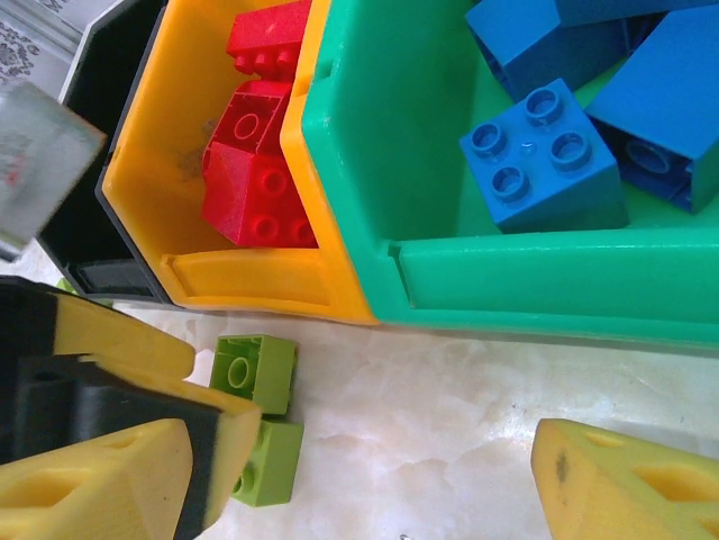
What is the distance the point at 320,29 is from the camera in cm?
12.5

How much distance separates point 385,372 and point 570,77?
12.4cm

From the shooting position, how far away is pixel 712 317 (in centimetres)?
9.0

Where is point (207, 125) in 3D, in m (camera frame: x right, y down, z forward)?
(-0.076, -0.075, 0.220)

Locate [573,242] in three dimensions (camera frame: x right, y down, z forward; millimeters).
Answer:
(48, -7, 99)

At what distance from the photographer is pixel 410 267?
0.124 m

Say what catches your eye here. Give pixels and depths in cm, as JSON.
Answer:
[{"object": "green bin", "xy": [539, 280], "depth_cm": 10.6}]

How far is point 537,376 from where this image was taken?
0.139 meters

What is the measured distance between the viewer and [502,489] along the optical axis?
13.5cm

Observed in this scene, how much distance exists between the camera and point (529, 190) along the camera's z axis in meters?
0.113

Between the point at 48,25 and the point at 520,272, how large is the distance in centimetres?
82.7

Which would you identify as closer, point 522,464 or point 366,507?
point 522,464

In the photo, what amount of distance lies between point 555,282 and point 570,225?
0.026 m

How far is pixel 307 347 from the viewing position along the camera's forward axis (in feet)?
0.659

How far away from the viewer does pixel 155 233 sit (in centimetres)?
19.9

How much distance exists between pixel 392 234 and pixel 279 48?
0.365 feet

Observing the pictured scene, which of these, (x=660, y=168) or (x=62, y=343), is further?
(x=62, y=343)

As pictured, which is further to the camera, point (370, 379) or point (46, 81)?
point (46, 81)
